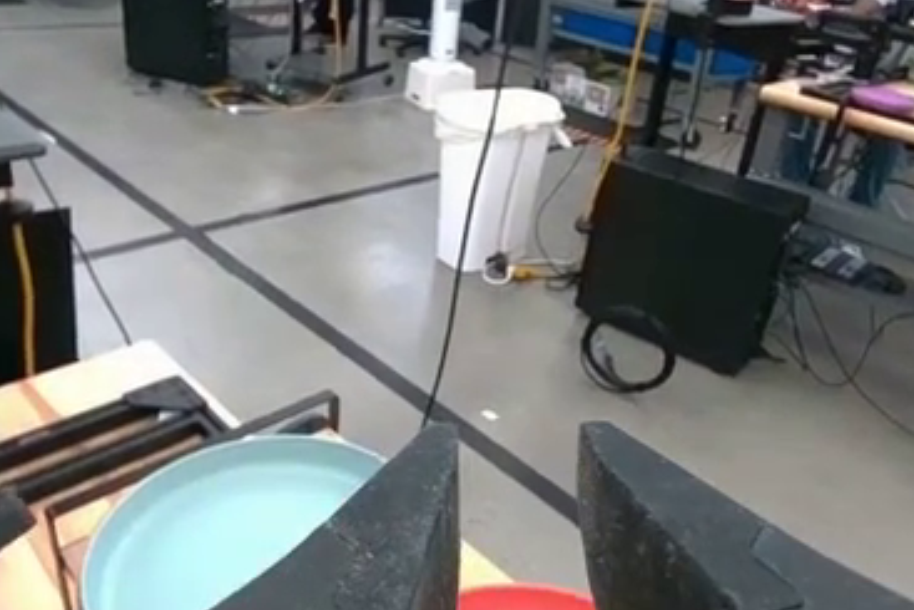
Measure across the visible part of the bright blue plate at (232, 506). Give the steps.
Physical size ≈ 17.1 cm
Edge pixels: (83, 606), (332, 441)
Size in pixels = √((332 − 83)² + (606 − 441)²) = 299 px
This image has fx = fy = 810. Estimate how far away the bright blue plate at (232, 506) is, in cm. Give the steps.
Distance = focal length × physical size / size in pixels = 810 × 17.1 / 299 = 46.3 cm
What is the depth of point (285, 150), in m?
4.117
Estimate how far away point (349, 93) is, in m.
5.117
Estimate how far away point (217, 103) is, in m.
4.665
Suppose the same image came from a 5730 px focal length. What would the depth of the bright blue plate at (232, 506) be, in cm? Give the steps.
Distance = focal length × physical size / size in pixels = 5730 × 17.1 / 299 = 327.7 cm
